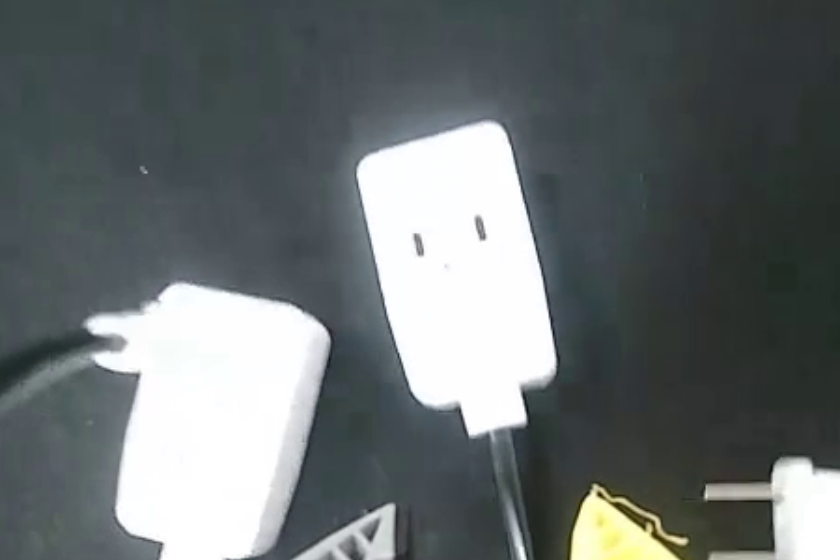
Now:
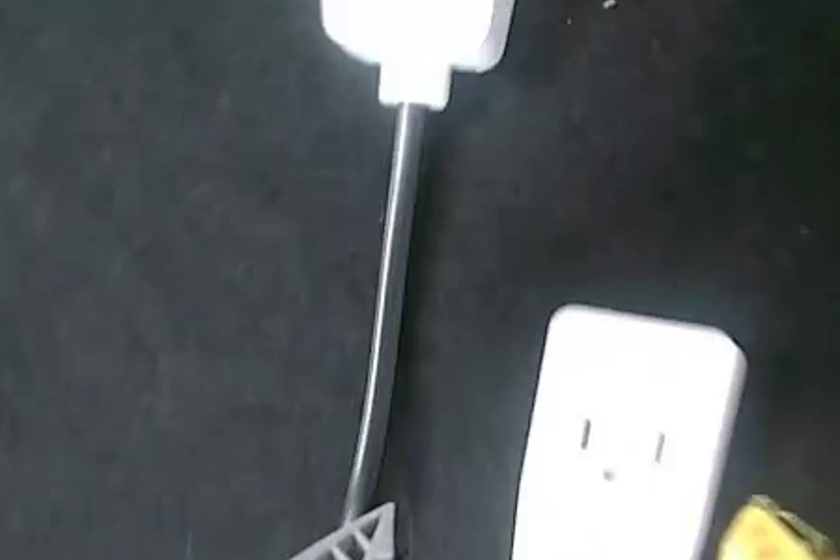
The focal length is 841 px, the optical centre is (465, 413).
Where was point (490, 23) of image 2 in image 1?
[255, 541]
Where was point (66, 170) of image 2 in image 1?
out of view
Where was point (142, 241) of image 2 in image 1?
out of view
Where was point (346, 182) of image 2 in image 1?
out of view
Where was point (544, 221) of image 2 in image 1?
out of view
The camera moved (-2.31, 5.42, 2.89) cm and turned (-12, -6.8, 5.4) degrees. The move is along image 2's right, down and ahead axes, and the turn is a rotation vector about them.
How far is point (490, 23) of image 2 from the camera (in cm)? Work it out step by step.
Same point in image 1: (255, 541)
Lens distortion: small
With the camera's turn undone = (255, 541) rotated by (12, 6.8, -5.4) degrees = (365, 377)
Disparity in y = 377 - 23 = 354 px
Pixels from centre = 377 - 413 = -36 px
Depth = (focal length * move down - pixels from centre * move ahead) / disparity = (841 * 5.42 - (-36) * 2.89) / 354 = (4558.22 - (-104.04)) / 354 = 4662.26 / 354 = 13.2 cm
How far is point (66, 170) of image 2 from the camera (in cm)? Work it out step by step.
Same point in image 1: out of view, so can't triangulate
Depth by eye ~ 16.7 cm
